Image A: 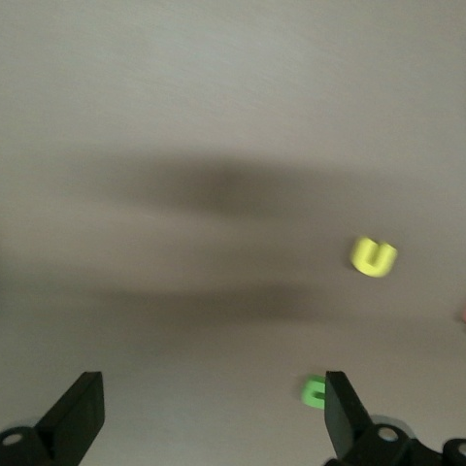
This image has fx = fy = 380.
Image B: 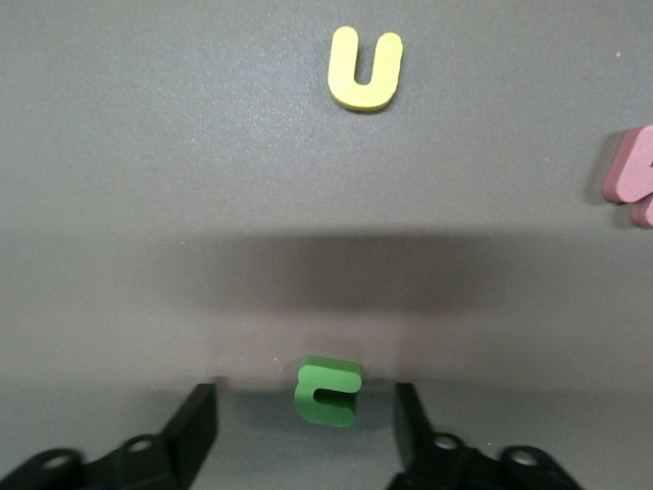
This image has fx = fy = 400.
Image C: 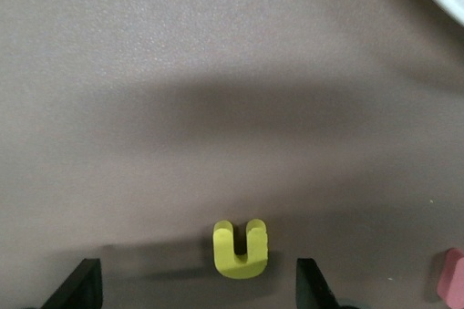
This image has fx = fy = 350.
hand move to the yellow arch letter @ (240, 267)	1.8 cm to the right, 0.5 cm up, 1.1 cm back
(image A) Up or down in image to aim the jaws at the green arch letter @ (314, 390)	Down
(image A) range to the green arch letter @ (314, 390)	28.9 cm
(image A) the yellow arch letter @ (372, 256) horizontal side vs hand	Right
